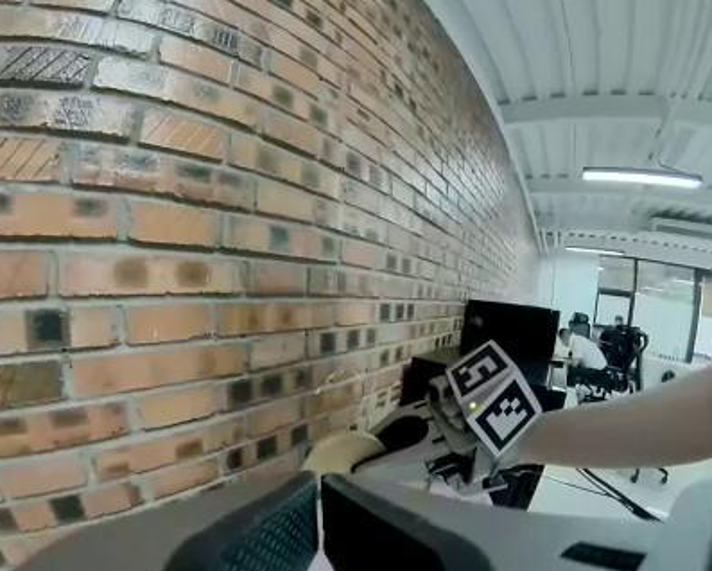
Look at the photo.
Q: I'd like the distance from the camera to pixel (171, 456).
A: 28.1 centimetres.
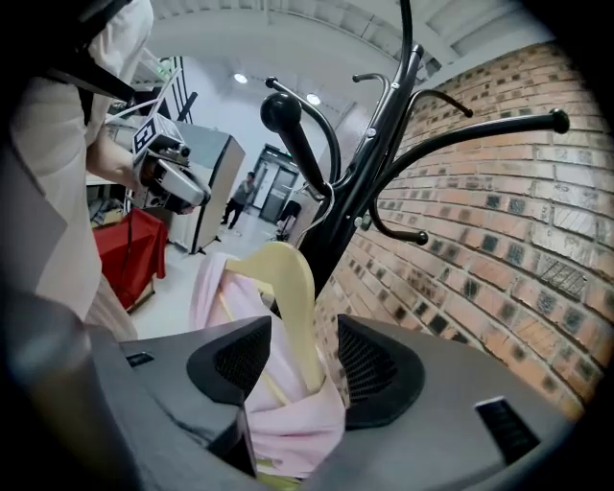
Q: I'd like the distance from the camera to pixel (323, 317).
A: 87.5 centimetres.
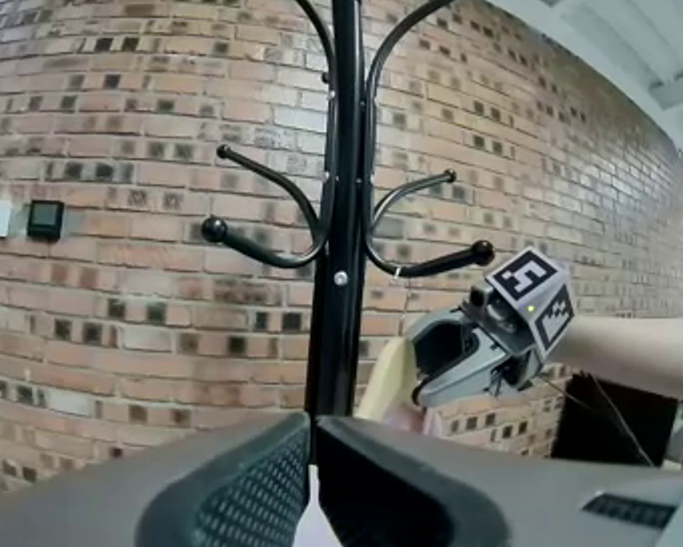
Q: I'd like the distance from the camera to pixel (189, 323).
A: 62.7 centimetres.
